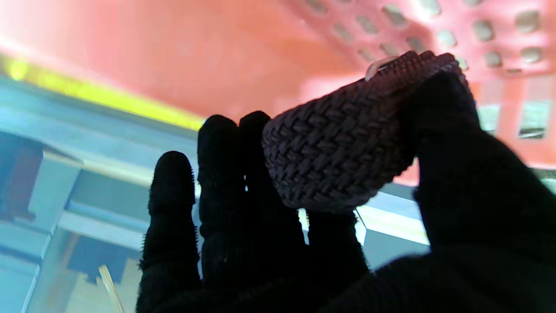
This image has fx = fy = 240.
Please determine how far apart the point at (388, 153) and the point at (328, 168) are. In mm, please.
20 millimetres.
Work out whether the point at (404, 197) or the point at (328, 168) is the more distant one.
The point at (404, 197).
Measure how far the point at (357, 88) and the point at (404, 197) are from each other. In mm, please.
424 millimetres.
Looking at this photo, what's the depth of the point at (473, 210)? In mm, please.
52 millimetres.
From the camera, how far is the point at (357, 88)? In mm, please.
75 millimetres.
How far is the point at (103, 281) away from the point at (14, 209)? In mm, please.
191 millimetres.
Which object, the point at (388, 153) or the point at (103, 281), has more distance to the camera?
The point at (103, 281).
